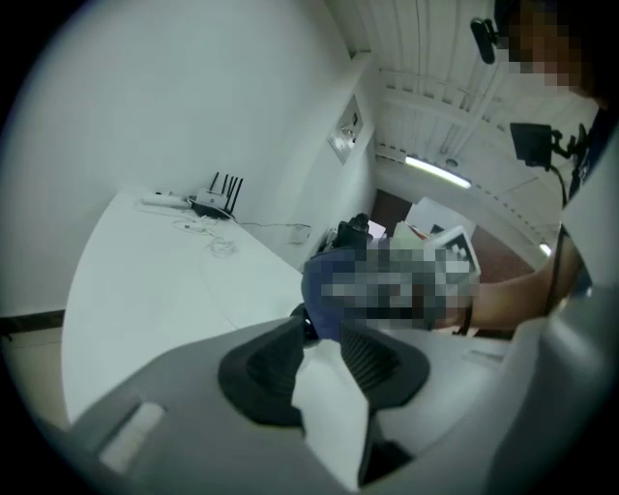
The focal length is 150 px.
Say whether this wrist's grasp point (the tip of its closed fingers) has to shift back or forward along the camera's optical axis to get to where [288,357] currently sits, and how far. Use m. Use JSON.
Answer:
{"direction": "back", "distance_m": 0.025}

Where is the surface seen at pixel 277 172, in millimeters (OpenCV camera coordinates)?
(-315, -603, 1103)

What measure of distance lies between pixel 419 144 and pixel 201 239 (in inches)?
126.93

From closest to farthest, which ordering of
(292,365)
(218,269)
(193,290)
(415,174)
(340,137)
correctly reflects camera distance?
(292,365), (193,290), (218,269), (340,137), (415,174)

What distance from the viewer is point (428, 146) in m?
1.83

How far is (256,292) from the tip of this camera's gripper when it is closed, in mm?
281

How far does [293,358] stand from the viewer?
0.09m

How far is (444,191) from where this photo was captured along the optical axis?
249.6cm

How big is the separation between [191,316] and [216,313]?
0.04m

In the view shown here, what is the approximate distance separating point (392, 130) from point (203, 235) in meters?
3.06

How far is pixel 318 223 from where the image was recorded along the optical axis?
1.72 meters

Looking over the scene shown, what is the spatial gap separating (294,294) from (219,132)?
0.95 metres

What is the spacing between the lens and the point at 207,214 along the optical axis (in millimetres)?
594

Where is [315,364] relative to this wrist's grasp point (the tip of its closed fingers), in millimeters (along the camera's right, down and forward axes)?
(-7, 157, 105)

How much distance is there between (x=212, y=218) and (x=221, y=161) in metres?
0.40

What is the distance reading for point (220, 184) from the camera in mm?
790

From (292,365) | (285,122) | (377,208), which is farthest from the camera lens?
(377,208)

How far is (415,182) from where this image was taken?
2.88m

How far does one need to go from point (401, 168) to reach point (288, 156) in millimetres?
2938

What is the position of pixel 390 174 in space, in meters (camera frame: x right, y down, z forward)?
(1.845, -1.765, 3.162)

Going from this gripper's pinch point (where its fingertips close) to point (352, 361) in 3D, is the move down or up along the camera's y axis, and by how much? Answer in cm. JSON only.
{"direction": "down", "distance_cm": 3.8}

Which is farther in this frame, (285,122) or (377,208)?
(377,208)

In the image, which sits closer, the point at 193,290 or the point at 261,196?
the point at 193,290

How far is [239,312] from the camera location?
10.11 inches

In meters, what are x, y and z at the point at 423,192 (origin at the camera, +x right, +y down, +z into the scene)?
(2.547, -1.256, 2.881)

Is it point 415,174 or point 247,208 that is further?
point 415,174

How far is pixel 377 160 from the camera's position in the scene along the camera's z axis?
9.864 feet
